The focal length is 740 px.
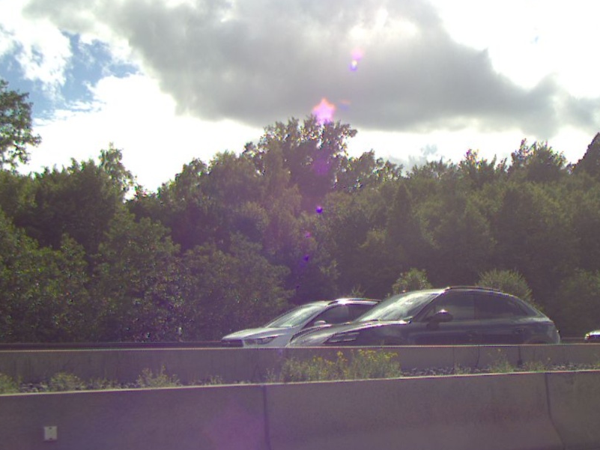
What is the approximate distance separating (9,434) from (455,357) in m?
5.58

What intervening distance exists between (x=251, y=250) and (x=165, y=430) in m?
31.9

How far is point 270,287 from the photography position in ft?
129

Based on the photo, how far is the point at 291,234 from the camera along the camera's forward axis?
179ft

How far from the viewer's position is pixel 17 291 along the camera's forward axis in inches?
1270

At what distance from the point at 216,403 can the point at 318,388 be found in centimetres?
101

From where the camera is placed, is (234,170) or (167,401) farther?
(234,170)

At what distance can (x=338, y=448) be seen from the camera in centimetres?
637

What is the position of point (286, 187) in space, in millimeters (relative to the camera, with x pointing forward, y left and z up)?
(66897, 1265, 3149)

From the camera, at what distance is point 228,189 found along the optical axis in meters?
56.0

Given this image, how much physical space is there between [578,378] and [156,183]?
4489 centimetres

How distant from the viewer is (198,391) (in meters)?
5.86

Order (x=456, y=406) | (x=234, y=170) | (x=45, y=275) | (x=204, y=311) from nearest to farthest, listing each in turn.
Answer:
1. (x=456, y=406)
2. (x=45, y=275)
3. (x=204, y=311)
4. (x=234, y=170)

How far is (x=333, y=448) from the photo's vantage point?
637 cm

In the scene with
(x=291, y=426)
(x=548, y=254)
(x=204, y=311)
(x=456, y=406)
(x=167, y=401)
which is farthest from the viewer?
(x=548, y=254)

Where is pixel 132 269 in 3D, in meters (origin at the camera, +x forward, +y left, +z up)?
(37.03, 8.43, -2.19)

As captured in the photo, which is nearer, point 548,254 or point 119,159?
point 119,159

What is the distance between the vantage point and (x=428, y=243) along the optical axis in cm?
6094

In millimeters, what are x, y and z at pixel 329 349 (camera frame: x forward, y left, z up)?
(8044, -319, -1319)

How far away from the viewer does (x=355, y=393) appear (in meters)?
6.68

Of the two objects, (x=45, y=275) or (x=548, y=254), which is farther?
(x=548, y=254)

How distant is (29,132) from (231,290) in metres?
38.9

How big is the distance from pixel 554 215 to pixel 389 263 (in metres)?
17.2
